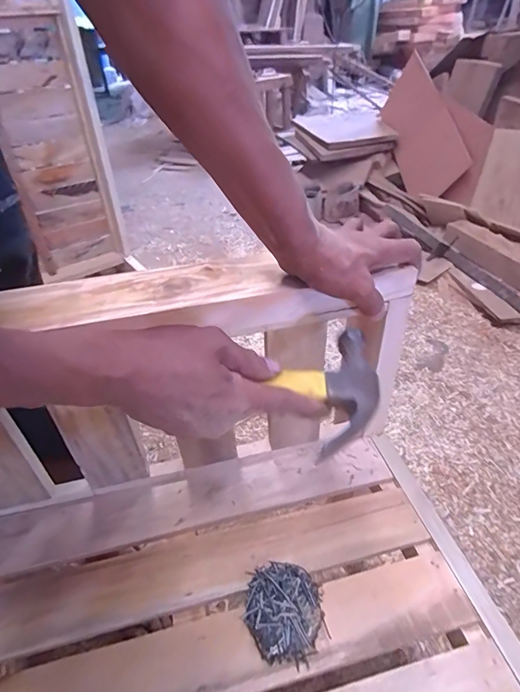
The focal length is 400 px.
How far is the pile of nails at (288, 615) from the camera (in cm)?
39.7
